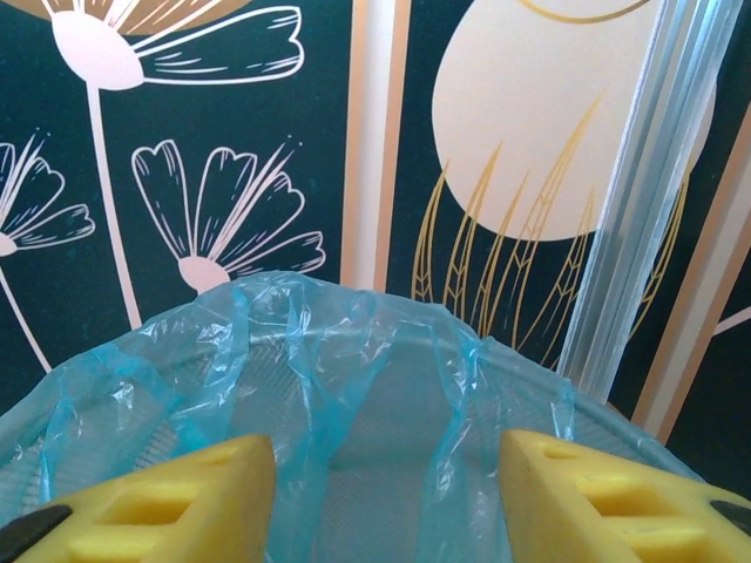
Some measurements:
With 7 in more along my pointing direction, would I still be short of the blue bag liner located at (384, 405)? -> No
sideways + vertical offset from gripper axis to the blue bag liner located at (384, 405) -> Right: 0.1 in / down: 3.5 in
